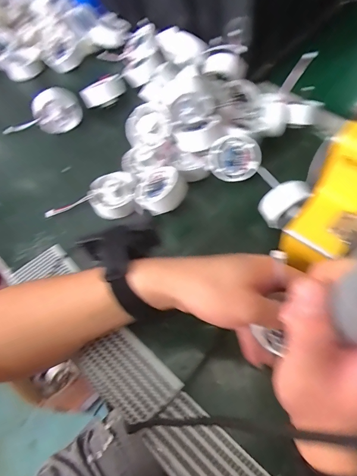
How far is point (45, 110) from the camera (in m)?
0.48
